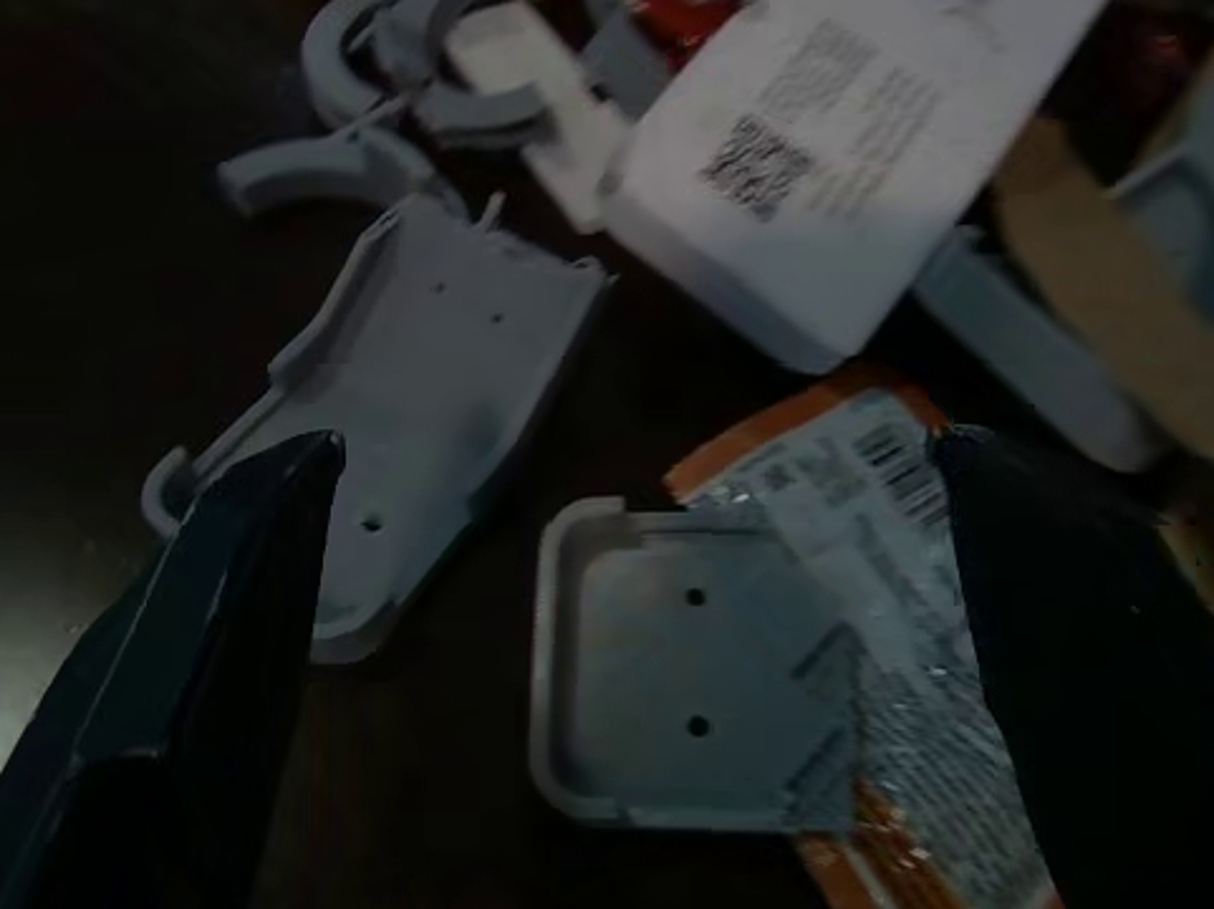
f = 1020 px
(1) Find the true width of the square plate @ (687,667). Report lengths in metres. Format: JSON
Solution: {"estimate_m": 0.05}
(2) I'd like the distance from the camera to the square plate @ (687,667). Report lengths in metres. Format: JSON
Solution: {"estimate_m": 0.15}
